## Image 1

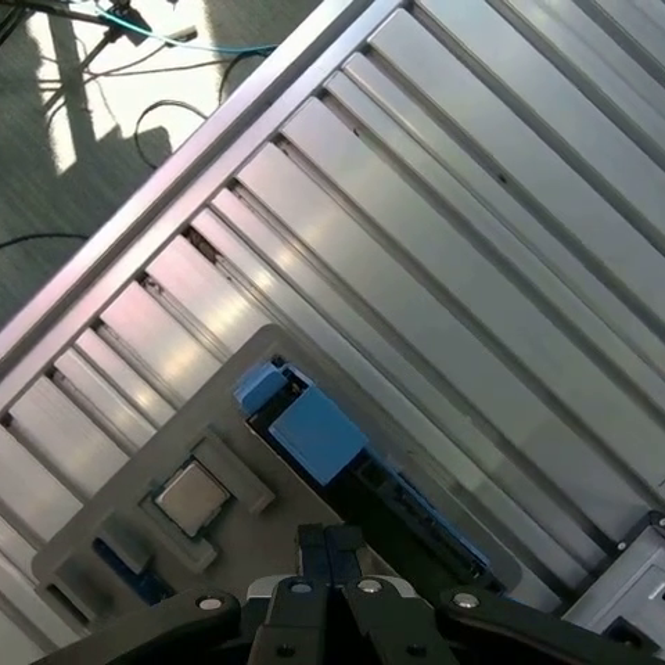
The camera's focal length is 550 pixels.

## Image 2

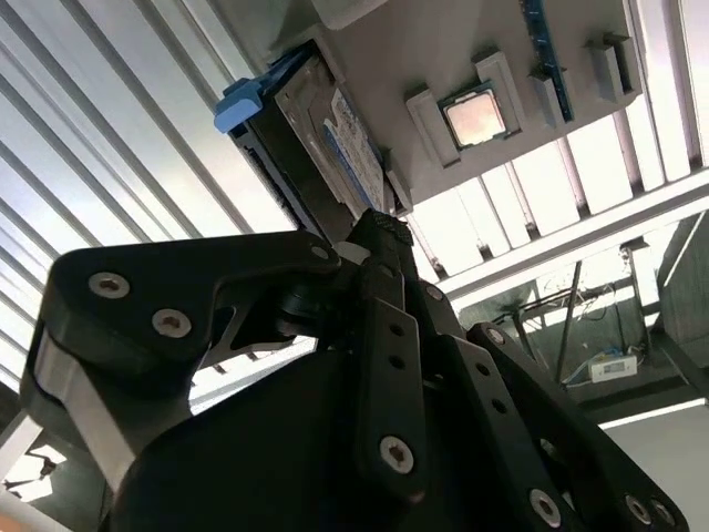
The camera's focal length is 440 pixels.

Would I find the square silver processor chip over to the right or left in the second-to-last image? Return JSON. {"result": "left"}
